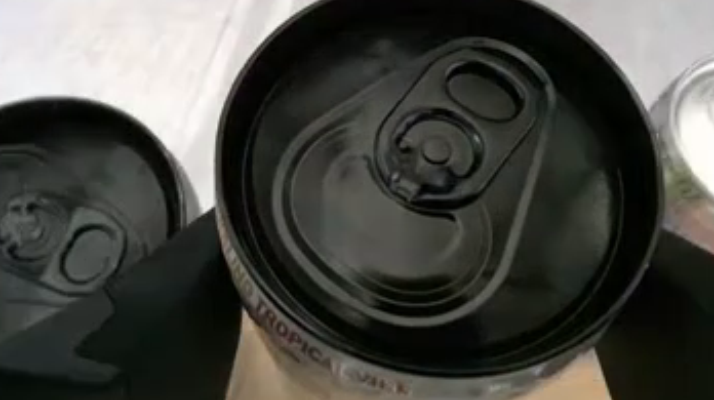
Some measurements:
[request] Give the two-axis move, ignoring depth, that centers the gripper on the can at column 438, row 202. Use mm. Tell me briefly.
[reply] Translate 2 millimetres right and 18 millimetres up.
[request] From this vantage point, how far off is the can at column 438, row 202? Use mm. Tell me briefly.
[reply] I'd estimate 80 millimetres.
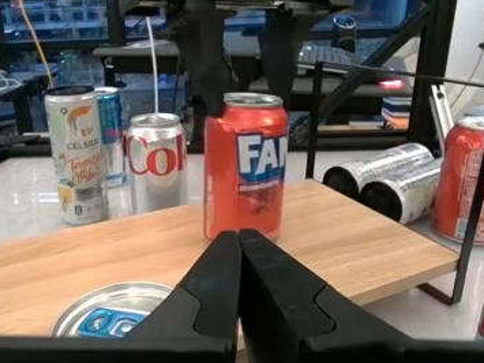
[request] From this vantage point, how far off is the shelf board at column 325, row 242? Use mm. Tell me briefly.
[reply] I'd estimate 382 millimetres.
